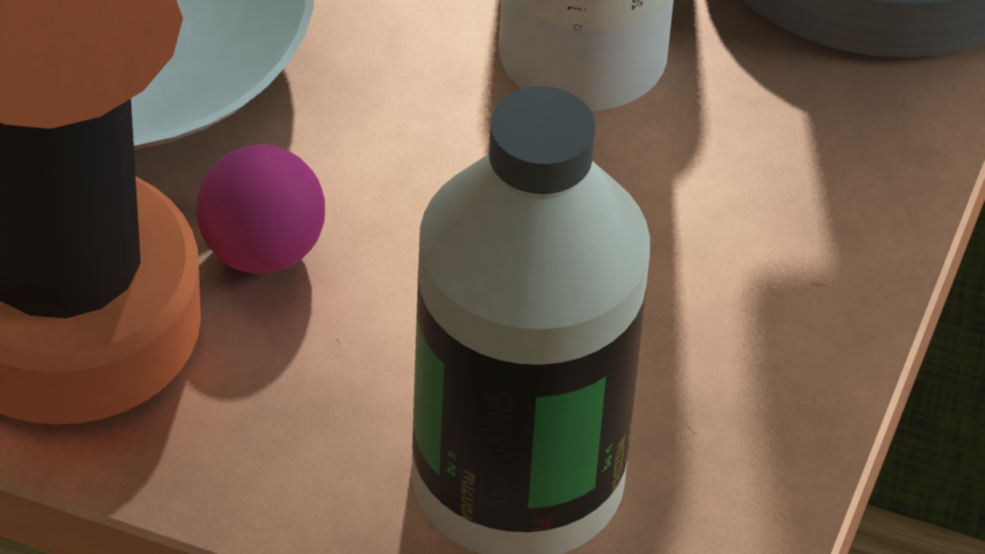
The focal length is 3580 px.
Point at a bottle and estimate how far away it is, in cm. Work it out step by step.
Pixel: (528, 335)
Opposite edges: (416, 316), (642, 325)
Size in pixels = √((642 - 416)² + (325 - 316)²) = 226 px
True size ≈ 6.7 cm
Depth = focal length × true size / size in pixels = 3580 × 6.7 / 226 = 106.1 cm
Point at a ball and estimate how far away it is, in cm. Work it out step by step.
Pixel: (260, 208)
Opposite edges: (196, 209), (325, 209)
Size in pixels = 325 - 196 = 129 px
True size ≈ 4.2 cm
Depth = focal length × true size / size in pixels = 3580 × 4.2 / 129 = 116.6 cm
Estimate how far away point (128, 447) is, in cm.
114.7
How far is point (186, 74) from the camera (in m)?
1.248
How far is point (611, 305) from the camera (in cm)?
104.2
